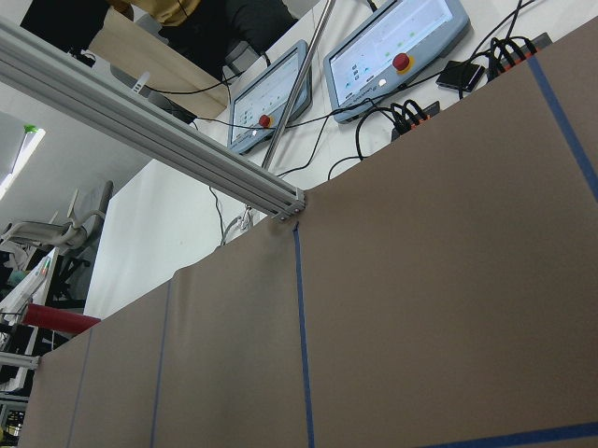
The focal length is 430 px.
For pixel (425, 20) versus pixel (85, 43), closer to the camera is pixel (425, 20).
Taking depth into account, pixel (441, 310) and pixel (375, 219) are 165 mm apart.
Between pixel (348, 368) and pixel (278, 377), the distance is 127 mm.
